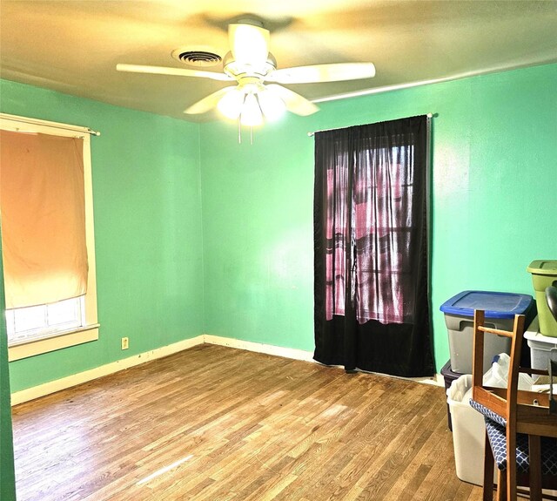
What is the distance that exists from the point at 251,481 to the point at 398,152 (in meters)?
2.64

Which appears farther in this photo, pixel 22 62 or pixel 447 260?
pixel 447 260

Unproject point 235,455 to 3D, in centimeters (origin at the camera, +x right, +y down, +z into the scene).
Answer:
(-25, 120, 263)

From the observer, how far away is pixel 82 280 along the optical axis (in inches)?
150

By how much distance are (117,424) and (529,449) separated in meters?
2.54

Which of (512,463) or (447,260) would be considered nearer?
(512,463)

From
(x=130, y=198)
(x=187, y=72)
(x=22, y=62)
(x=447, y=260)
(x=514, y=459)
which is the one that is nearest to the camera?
(x=514, y=459)

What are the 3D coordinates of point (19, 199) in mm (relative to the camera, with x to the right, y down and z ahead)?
(-1942, -385, 3357)

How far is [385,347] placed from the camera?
12.6ft

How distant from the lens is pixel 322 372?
4.02 metres

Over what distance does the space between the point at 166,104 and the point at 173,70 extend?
5.87ft

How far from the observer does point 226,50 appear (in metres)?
2.78

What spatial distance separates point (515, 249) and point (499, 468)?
2.12 meters

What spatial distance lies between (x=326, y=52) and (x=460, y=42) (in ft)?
2.66

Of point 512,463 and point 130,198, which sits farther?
point 130,198

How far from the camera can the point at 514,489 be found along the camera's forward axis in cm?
148

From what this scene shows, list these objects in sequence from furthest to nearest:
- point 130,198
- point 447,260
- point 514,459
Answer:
point 130,198
point 447,260
point 514,459

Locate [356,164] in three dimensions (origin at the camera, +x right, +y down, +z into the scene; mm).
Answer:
(667, -738, 3836)

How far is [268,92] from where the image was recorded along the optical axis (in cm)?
255

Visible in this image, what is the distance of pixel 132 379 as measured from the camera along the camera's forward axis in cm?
391

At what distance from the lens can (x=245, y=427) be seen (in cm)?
299

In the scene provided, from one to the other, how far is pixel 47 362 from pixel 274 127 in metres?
2.89

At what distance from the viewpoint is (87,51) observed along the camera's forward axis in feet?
9.12
